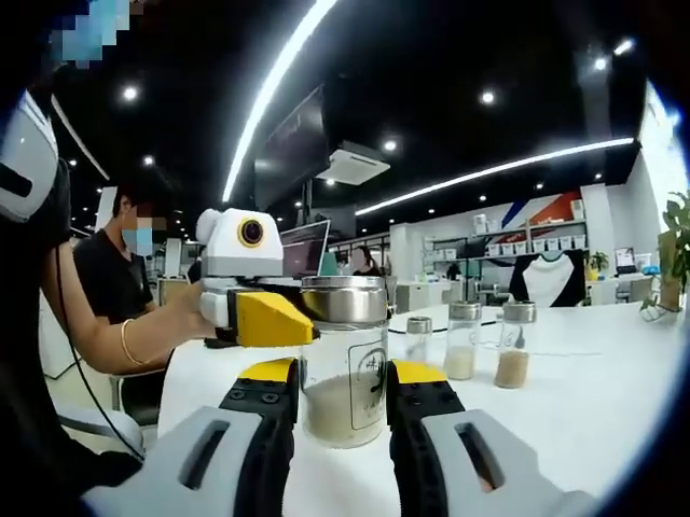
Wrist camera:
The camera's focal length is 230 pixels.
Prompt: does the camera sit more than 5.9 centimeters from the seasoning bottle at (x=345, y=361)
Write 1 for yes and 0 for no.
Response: 1

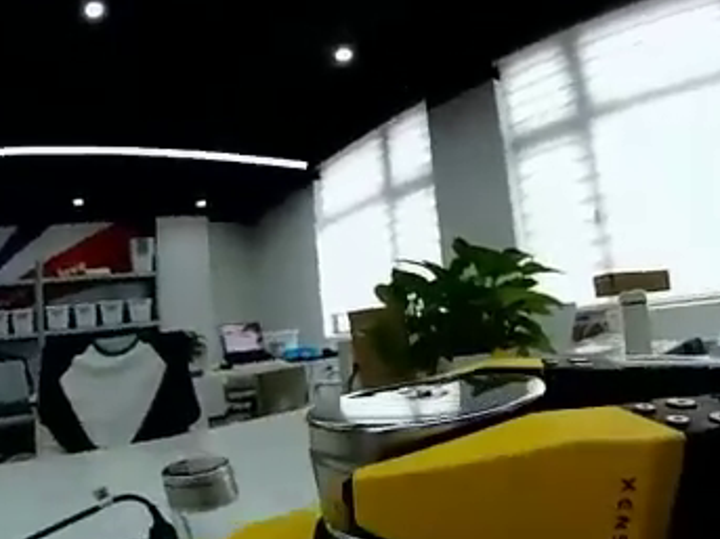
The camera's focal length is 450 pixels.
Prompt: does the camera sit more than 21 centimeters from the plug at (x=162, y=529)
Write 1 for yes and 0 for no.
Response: 1

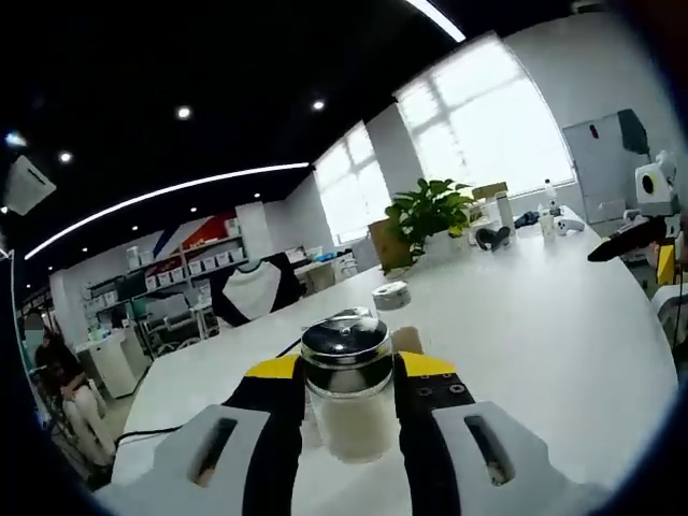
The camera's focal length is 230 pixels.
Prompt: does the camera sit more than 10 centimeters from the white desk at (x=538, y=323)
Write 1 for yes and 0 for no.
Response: 1

